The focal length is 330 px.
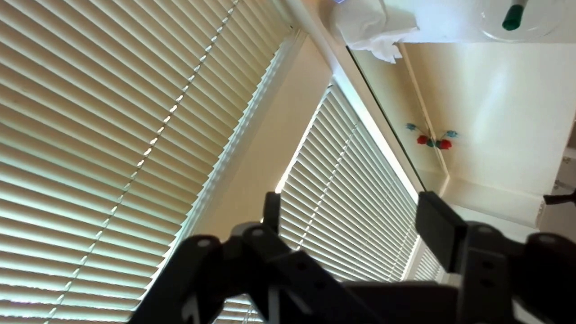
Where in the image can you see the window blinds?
(89, 135)

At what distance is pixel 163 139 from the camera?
51.9 cm

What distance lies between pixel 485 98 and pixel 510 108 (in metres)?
0.076

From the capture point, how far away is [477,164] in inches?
58.04

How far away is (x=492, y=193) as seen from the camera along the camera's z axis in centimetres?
165.5

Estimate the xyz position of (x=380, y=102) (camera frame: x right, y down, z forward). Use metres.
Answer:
(0.284, -0.195, 1.040)

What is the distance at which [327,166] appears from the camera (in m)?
0.860

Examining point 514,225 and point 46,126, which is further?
point 514,225

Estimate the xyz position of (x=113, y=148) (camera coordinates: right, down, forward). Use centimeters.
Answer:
(-24.9, -2.3, 46.4)

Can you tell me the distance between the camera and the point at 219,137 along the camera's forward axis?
23.66 inches

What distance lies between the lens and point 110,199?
0.480 meters

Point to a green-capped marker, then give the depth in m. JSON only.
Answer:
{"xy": [514, 18], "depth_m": 0.376}

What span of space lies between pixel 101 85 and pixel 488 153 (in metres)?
1.382

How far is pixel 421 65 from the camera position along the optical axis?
40.11 inches

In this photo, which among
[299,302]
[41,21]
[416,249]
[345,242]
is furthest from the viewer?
[416,249]

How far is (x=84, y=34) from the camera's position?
0.399 meters

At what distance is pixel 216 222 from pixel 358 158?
51.1cm

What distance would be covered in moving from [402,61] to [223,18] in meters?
0.660

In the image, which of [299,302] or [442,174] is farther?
[442,174]
